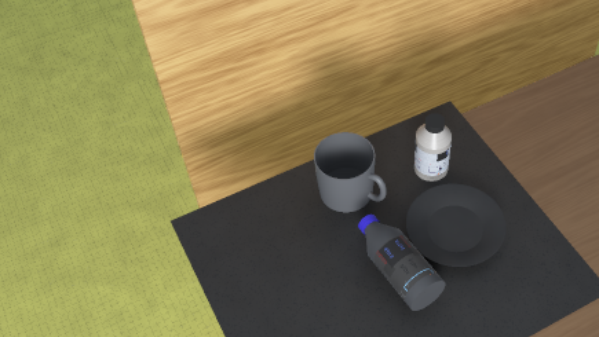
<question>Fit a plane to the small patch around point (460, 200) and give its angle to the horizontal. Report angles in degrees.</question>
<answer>About 23 degrees</answer>
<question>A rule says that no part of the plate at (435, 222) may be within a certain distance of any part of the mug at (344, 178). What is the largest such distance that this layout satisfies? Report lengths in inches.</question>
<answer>About 1.6 in</answer>
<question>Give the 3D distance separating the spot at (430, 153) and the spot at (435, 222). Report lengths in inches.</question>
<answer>About 4.2 in</answer>
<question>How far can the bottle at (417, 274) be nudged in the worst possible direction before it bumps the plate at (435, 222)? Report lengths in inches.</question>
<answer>About 0.4 in</answer>
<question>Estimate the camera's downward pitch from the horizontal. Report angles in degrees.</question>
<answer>About 52 degrees</answer>
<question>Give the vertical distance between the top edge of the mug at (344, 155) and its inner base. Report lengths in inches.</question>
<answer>About 3.3 in</answer>
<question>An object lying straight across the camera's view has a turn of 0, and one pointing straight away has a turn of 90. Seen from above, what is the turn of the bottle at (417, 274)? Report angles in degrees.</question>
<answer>About 59 degrees</answer>
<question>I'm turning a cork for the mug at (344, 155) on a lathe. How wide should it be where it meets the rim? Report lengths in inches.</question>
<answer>About 3.5 in</answer>
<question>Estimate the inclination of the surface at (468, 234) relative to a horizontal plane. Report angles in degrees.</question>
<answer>About 0 degrees</answer>
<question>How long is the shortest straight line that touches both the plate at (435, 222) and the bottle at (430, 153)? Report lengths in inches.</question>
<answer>About 0.8 in</answer>
